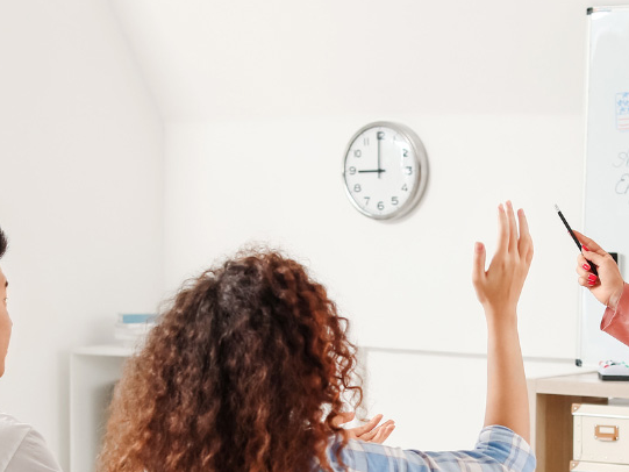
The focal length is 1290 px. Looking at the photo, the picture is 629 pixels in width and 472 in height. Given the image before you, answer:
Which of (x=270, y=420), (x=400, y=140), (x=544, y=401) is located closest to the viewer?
(x=270, y=420)

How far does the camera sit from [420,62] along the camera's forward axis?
4.45 m

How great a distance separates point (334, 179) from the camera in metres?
4.75

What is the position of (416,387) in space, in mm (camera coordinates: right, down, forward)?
(366, 543, 4581)

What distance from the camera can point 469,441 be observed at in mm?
4442

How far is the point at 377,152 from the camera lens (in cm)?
462

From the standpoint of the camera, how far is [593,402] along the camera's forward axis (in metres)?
3.81

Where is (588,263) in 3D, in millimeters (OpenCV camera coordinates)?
(474, 46, 2201)

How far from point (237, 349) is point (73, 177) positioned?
341 centimetres

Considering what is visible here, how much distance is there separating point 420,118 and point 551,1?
2.21 feet

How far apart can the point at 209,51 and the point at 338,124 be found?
57cm

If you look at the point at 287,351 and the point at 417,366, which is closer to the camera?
the point at 287,351

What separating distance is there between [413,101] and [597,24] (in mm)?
811

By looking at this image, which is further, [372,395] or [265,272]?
[372,395]

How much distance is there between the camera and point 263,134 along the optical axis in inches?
195

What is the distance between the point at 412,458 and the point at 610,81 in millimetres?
2599

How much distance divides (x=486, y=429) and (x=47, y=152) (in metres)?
3.27

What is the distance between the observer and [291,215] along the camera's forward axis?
487 cm

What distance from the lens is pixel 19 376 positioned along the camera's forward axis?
452cm

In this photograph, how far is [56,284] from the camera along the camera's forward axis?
15.5 ft

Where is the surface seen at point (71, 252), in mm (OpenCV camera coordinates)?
(-881, 64, 4790)

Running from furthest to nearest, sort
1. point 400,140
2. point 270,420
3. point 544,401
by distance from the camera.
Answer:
point 400,140, point 544,401, point 270,420

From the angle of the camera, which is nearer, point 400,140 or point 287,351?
point 287,351
